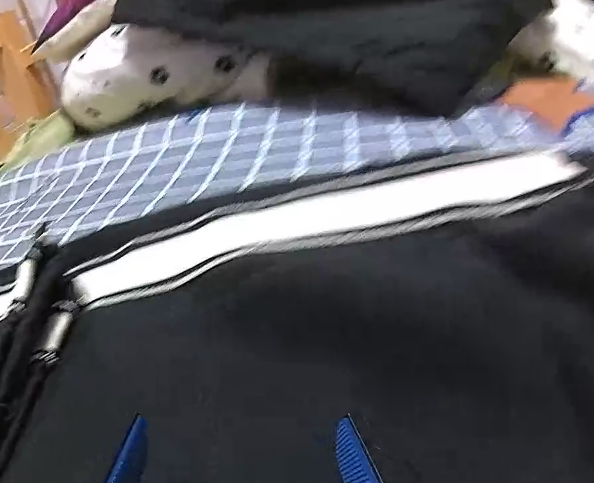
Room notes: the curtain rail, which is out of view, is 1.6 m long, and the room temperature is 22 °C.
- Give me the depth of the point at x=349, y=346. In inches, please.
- 6.2 inches
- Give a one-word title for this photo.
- Fabrics
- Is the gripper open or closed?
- It is open.
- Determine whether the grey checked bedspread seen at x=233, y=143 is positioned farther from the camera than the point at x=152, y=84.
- no
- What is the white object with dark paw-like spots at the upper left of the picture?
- Probably a pillow or cushion
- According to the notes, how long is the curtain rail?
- The curtain rail is 1.6 m long.
